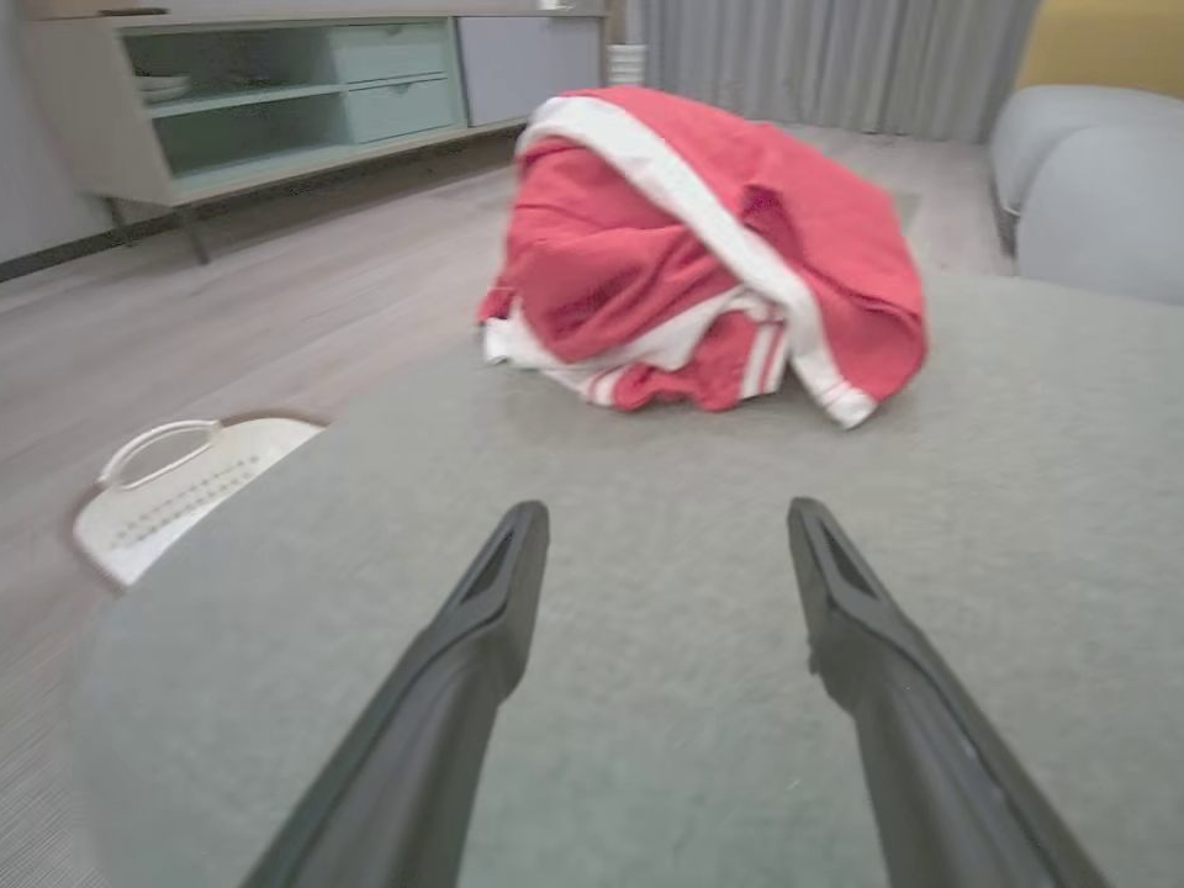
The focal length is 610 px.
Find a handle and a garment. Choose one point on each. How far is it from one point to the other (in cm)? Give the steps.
Handle: at (169, 477), depth: about 62.0 cm
Garment: at (715, 248), depth: about 24.0 cm
Offset in the image plane: about 55.0 cm
Depth offset = 62.0 - 24.0 = 38.0 cm
Straight-line distance = sqrt(offset in the image plane^2 + depth offset^2) = sqrt(55.0^2 + 38.0^2) = 66.9 cm
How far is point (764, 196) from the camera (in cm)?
24.3
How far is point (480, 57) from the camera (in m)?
1.974
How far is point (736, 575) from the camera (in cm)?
19.3
